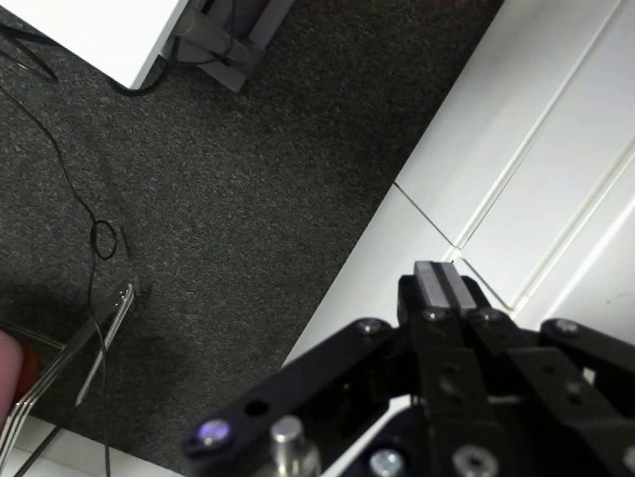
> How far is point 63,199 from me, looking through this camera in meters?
1.21 m
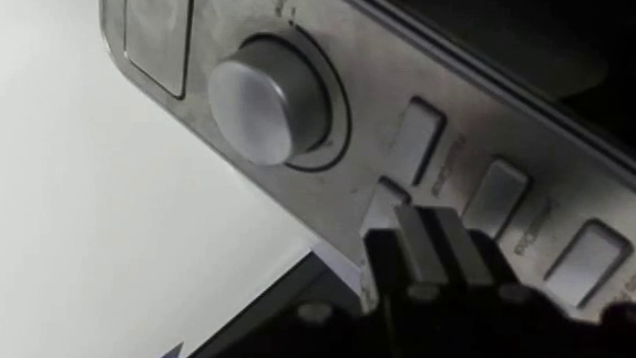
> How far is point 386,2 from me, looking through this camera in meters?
0.17 m
